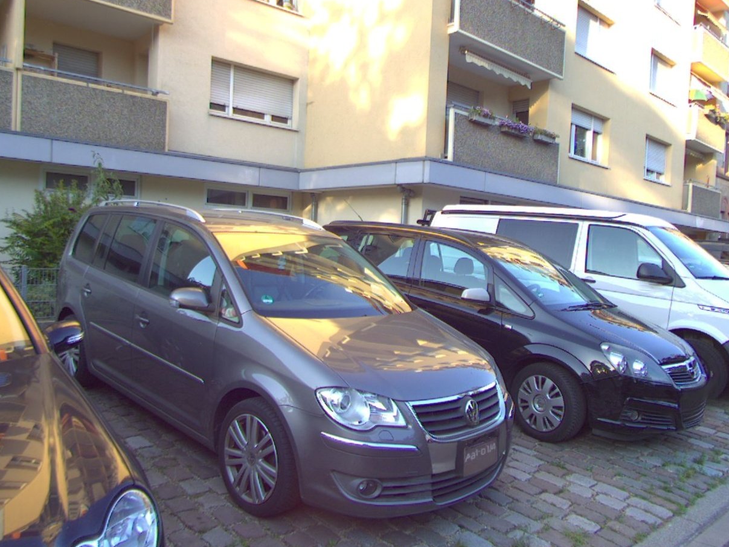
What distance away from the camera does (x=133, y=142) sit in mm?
11824

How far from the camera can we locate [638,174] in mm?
19751

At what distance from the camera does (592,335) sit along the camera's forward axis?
4.87 m

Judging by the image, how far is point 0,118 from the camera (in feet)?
33.6

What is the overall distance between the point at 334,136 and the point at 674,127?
13.8 metres

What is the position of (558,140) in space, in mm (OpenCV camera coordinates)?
(4866, -3222, 15408)

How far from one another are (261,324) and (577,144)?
1589 centimetres

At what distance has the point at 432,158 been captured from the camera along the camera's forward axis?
11.4 meters

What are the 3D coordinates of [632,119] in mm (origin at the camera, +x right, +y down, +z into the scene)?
(8230, -4599, 19073)

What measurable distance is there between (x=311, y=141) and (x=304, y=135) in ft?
1.01

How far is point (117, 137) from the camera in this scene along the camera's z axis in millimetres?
11628

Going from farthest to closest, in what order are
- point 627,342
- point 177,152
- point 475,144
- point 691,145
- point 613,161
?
point 691,145, point 613,161, point 475,144, point 177,152, point 627,342

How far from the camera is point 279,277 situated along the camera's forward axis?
16.9 feet

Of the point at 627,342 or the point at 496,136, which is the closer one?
the point at 627,342

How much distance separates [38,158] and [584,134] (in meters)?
14.7

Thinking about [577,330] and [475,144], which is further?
[475,144]

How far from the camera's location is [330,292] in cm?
409

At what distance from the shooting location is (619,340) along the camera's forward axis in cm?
482

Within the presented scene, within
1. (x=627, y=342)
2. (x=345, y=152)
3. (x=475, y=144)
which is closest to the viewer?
(x=627, y=342)

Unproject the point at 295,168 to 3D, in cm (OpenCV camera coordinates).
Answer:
(-165, -239, 1407)

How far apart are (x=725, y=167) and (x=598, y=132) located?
1116 cm

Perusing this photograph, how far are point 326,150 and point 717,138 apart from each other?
1740 cm

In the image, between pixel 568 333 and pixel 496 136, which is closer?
pixel 568 333
